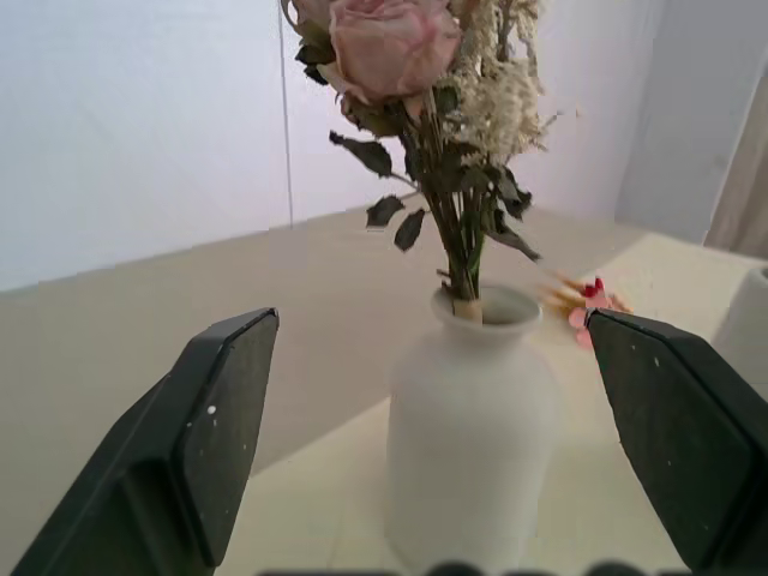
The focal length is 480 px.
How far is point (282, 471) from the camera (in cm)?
30.1
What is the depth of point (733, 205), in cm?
114.2
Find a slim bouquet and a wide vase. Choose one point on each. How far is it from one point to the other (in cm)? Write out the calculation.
Slim bouquet: pixel (433, 75), depth: about 15.9 cm
Wide vase: pixel (475, 407), depth: about 19.4 cm
Gap in the image plane: about 12.2 cm
Depth gap = 19.4 - 15.9 = 3.5 cm
Straight-line distance = sqrt(gap in the image plane^2 + depth gap^2) = sqrt(12.2^2 + 3.5^2) = 12.7 cm
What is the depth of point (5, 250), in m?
0.484
